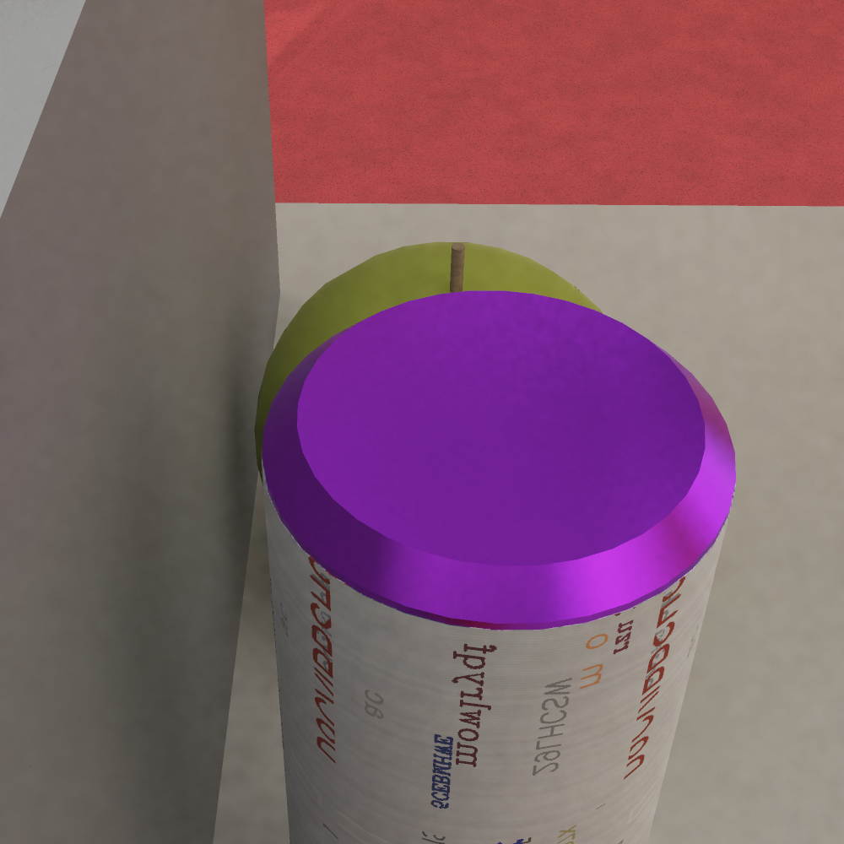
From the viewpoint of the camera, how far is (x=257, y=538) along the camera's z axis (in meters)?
0.321

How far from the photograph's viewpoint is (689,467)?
148mm

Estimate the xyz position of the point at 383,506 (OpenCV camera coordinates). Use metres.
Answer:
(-0.004, 0.009, 0.143)

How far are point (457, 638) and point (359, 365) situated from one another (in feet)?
0.119

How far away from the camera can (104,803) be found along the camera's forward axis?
16.3 cm

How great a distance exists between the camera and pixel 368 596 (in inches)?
5.53

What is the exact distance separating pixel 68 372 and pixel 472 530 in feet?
0.145

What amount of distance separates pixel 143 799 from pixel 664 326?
0.233 metres

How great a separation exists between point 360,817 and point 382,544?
0.046 m

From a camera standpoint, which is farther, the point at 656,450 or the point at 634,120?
the point at 634,120

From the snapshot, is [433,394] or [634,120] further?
[634,120]

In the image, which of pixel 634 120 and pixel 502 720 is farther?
pixel 634 120

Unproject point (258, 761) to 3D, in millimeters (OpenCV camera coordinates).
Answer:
(-32, 67, 276)

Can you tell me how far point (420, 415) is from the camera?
0.503 ft

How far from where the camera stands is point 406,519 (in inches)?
5.58

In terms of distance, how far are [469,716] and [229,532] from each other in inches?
5.49

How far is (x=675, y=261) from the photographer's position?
1.328 feet

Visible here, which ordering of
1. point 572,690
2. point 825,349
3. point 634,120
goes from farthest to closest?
1. point 634,120
2. point 825,349
3. point 572,690

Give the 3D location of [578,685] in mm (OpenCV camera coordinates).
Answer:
(16, 28, 146)

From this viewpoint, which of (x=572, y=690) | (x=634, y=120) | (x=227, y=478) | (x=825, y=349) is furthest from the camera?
(x=634, y=120)

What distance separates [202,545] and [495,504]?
0.109m

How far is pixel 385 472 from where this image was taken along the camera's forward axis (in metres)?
0.147

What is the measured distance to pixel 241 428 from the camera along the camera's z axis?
299mm
